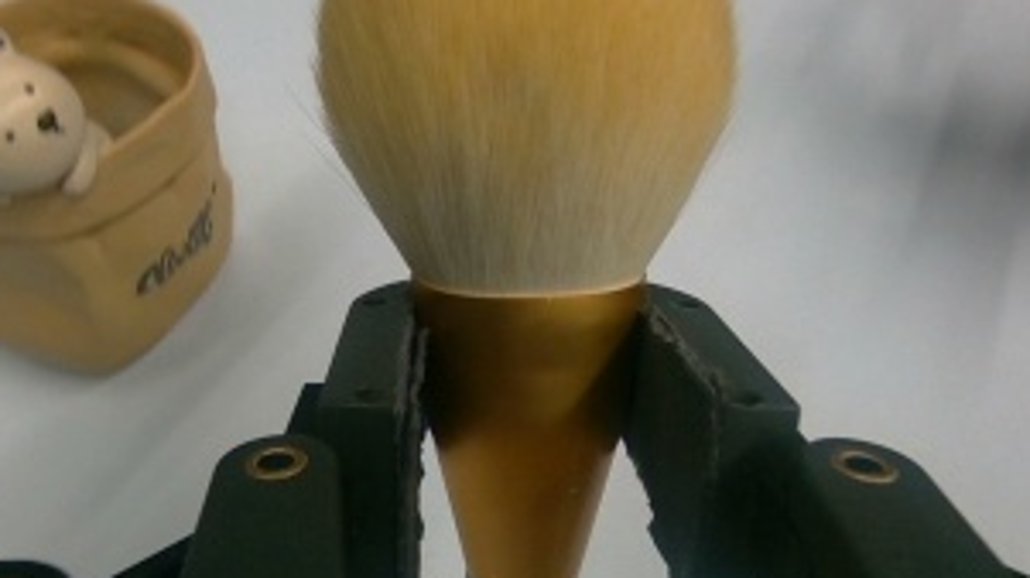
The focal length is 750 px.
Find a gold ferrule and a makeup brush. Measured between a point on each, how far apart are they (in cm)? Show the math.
Gold ferrule: pixel (525, 384), depth ≈ 8.2 cm
Makeup brush: pixel (525, 42), depth ≈ 6.4 cm
Gap in the image plane ≈ 3.2 cm
Depth gap = 8.2 - 6.4 = 1.8 cm
Distance = √(gap in the image plane² + depth gap²) = √(3.2² + 1.8²) = 3.7 cm
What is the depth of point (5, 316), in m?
0.199
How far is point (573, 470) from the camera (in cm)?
8.8
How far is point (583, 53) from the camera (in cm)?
6.4
